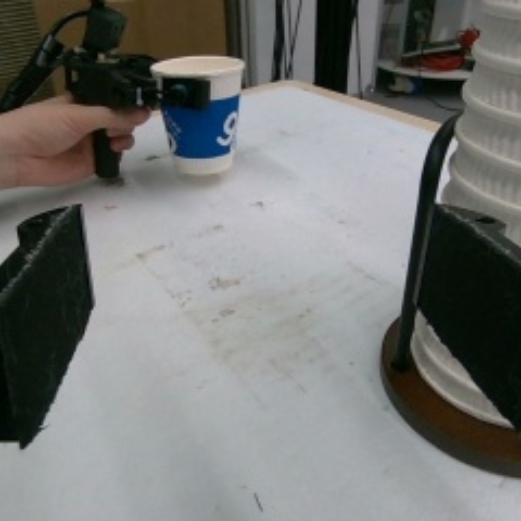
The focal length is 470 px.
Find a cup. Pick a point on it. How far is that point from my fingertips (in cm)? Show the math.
Where the fingertips would meet: at (254, 287), depth ≈ 11.2 cm
Cup: at (198, 124), depth ≈ 40.5 cm
Forward = object depth − fingertip depth = 40.5 − 11.2 = 29.3 cm
Right of the fingertips ≈ -2.4 cm
Down from the fingertips ≈ -12.2 cm
Straight-line distance = √(forward² + right² + down²) = √(29.3² + (-2.4)² + (-12.2)²) = 31.8 cm
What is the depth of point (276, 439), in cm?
22.2
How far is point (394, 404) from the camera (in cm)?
23.1
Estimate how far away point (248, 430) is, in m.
0.227
